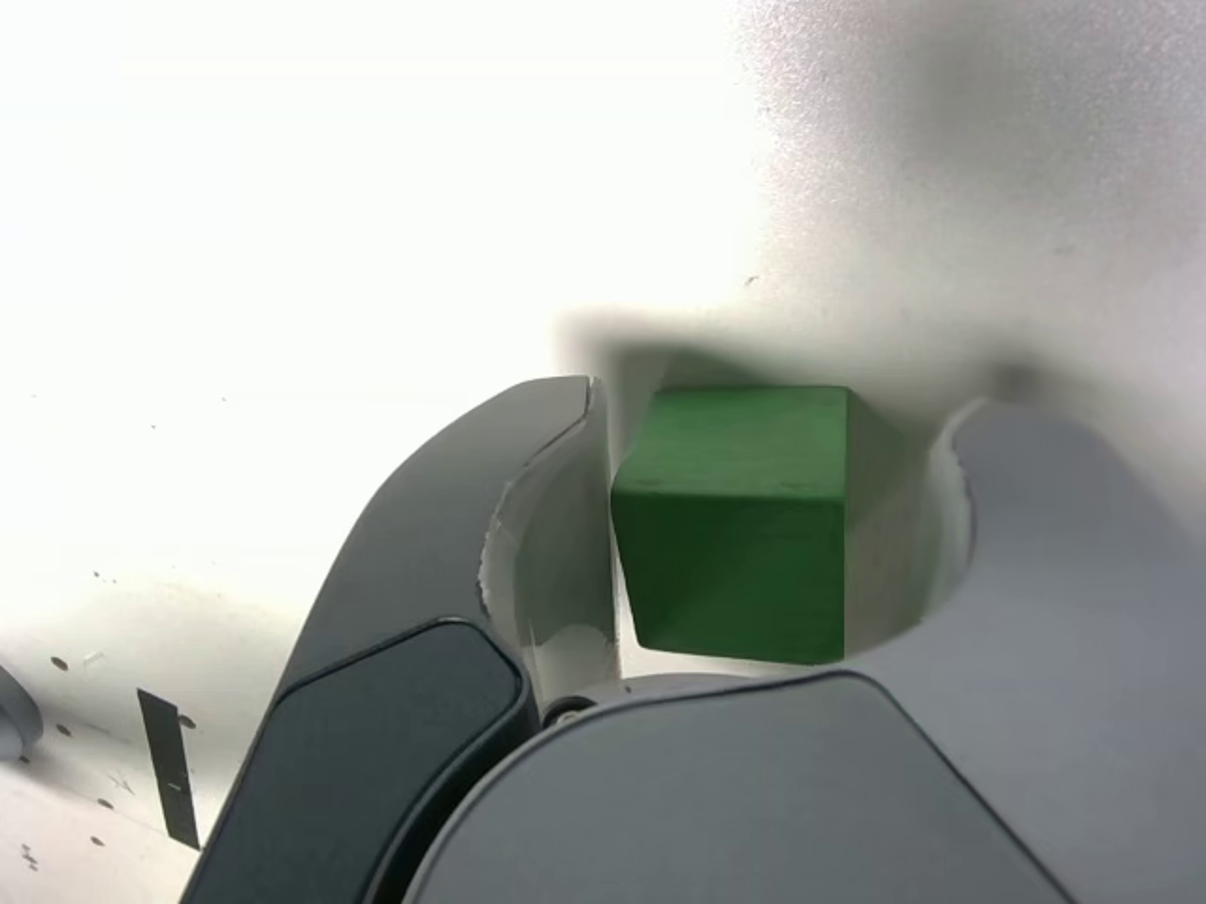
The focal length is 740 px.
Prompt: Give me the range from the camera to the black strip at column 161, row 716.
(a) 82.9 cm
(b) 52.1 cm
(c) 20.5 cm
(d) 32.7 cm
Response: (d) 32.7 cm

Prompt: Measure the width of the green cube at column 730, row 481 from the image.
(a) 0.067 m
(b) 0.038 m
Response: (b) 0.038 m

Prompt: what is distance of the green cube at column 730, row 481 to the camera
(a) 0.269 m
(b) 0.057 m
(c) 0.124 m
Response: (c) 0.124 m

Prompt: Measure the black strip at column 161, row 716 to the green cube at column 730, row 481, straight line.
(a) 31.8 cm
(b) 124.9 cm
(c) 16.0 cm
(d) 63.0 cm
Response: (a) 31.8 cm

